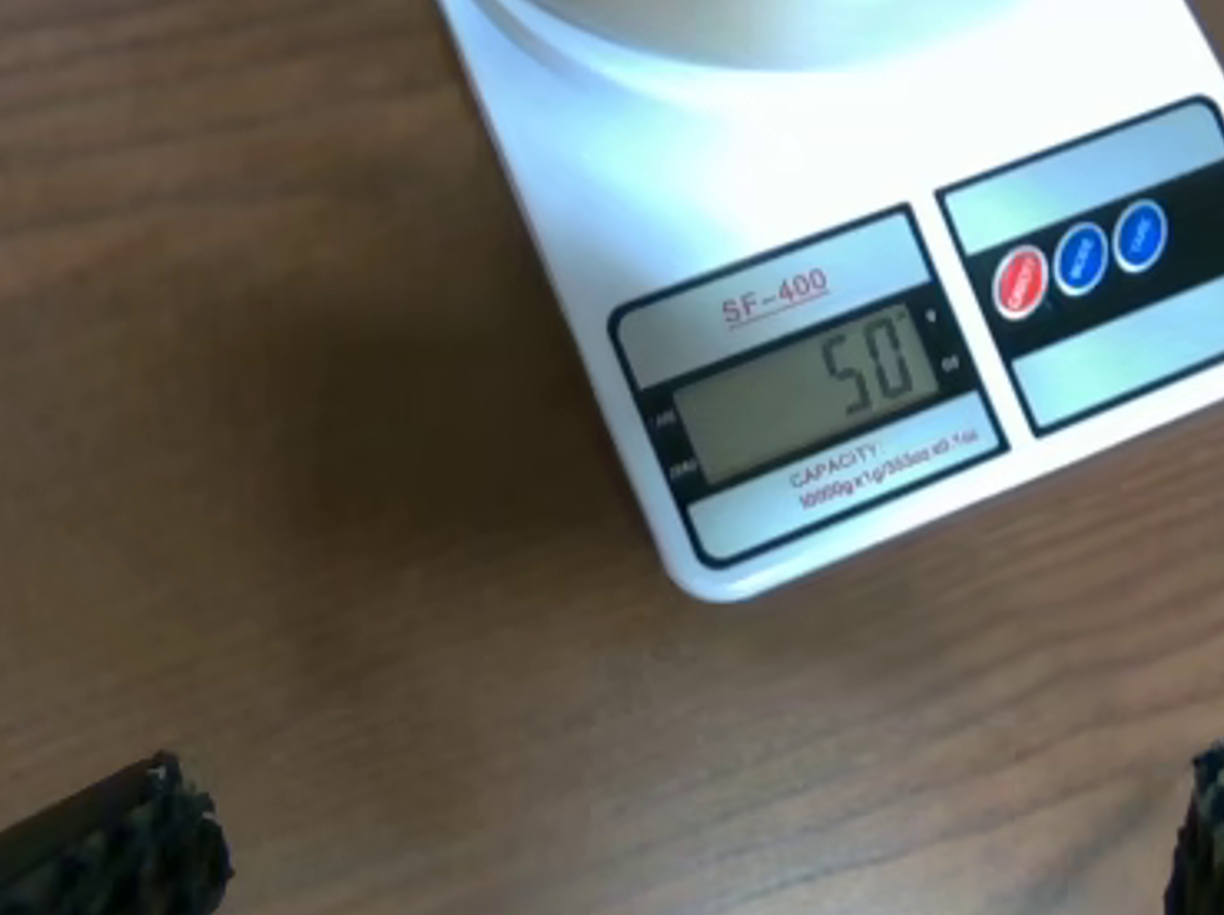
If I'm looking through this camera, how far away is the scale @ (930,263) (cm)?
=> Around 22.1 centimetres
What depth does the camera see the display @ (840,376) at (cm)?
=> Around 21.7 centimetres
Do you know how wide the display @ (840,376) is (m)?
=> Around 0.019 metres
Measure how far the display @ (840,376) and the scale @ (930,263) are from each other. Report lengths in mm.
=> Around 30 millimetres
